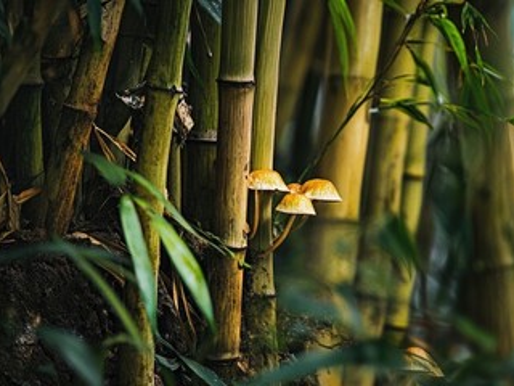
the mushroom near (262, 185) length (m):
0.07
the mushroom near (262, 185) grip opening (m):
0.04
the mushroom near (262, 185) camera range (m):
1.75
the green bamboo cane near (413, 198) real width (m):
0.03
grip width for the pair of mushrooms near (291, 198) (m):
0.09
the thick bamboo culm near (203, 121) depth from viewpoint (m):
1.81
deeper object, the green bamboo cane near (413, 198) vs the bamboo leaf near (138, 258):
green bamboo cane
